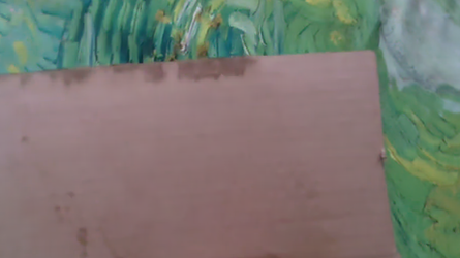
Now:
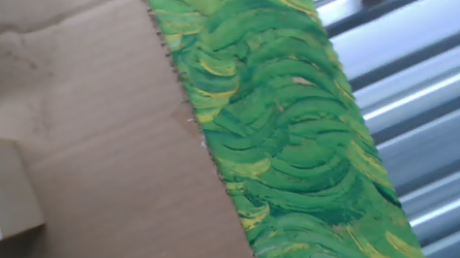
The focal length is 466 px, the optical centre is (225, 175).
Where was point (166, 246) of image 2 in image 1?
out of view
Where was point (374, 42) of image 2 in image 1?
out of view
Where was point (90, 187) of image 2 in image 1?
out of view
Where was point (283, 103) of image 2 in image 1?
out of view
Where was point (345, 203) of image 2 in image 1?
out of view
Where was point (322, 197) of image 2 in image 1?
out of view
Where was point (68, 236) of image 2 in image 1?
out of view
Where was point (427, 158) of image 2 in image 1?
out of view
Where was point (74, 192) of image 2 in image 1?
out of view
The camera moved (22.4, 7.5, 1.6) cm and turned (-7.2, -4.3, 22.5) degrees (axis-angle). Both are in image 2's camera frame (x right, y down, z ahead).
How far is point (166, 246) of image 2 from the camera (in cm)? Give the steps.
Match in image 1: out of view, so can't triangulate
Depth by eye ≈ 31.0 cm
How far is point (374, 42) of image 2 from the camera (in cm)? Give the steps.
Match in image 1: out of view, so can't triangulate
Depth by eye ≈ 31.4 cm
